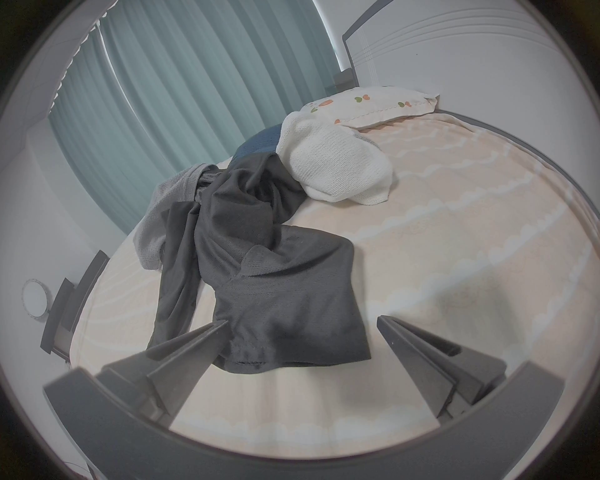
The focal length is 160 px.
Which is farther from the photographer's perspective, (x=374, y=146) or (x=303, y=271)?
(x=374, y=146)

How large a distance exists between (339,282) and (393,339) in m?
0.057

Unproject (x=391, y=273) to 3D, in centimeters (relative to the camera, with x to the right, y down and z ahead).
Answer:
(7.7, 2.8, 12.4)

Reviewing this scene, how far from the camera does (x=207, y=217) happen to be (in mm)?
162

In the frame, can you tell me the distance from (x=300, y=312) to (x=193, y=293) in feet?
0.534

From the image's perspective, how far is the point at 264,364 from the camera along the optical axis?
10.2 cm

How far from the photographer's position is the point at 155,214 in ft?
0.766

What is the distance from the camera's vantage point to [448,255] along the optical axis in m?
0.109

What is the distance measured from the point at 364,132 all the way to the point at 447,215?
36.3cm

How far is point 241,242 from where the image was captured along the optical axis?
0.152 m

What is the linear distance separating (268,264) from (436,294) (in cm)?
13.8

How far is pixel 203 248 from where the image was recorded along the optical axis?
0.186 m

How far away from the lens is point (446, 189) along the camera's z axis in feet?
0.510

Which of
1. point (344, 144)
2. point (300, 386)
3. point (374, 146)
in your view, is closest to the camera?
point (300, 386)

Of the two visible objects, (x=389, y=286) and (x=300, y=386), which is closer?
(x=300, y=386)

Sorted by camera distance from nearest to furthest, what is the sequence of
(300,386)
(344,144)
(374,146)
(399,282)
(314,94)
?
(300,386) → (399,282) → (344,144) → (374,146) → (314,94)

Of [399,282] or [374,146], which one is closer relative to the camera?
[399,282]

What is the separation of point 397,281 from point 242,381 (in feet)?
0.497

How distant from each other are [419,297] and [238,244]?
0.161m

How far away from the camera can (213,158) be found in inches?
50.14

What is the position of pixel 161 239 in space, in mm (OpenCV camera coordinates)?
(-255, -2, 243)

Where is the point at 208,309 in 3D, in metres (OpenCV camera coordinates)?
(-0.110, 0.083, 0.171)

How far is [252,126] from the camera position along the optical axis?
1.125m
